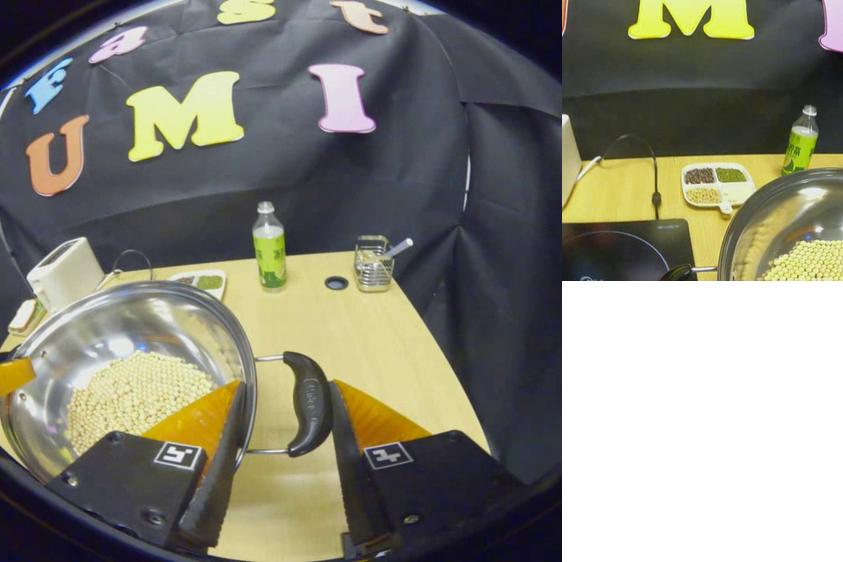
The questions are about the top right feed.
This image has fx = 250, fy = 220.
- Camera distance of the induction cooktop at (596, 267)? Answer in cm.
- About 26.8 cm
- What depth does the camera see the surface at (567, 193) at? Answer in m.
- About 0.464 m
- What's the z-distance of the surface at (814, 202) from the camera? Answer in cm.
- About 20.7 cm
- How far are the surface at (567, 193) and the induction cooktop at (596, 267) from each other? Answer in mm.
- About 254 mm
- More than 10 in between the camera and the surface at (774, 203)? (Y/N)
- N
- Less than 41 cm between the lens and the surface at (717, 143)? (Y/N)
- N
